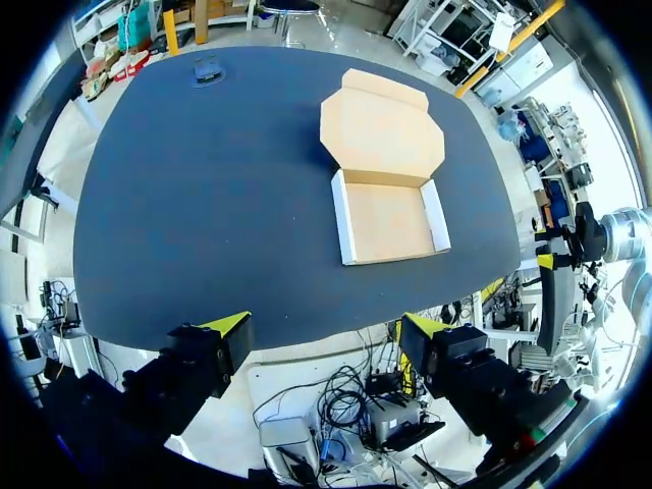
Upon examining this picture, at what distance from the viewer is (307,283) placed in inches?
11.94

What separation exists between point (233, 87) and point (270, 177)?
0.811ft

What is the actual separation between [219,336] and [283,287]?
224 millimetres

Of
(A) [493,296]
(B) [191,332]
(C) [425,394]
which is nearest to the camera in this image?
(B) [191,332]

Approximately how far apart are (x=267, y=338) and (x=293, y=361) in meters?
0.756

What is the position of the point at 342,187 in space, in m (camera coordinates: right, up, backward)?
(0.022, 0.075, -0.308)

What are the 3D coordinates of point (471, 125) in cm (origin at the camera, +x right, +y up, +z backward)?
(52.2, 41.3, -57.5)

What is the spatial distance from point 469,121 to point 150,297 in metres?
1.003

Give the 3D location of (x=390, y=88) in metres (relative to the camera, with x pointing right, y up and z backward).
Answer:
(0.111, 0.267, -0.300)

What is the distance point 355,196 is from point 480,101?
4.263 m

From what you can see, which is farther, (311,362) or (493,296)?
(493,296)

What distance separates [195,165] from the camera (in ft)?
0.941

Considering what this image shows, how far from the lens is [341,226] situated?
316mm

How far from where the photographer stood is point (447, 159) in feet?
1.517

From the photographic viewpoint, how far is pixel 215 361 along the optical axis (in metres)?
0.062

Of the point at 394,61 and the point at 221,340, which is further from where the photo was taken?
the point at 394,61

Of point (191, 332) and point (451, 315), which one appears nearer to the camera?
point (191, 332)

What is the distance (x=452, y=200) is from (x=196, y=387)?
524mm

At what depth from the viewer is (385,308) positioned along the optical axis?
12.99 inches

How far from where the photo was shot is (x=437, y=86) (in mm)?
2066

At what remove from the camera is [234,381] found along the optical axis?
2.634ft

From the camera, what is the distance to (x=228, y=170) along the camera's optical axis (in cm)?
30.2

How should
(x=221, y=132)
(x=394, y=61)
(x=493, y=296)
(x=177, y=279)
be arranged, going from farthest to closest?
(x=394, y=61) → (x=493, y=296) → (x=221, y=132) → (x=177, y=279)
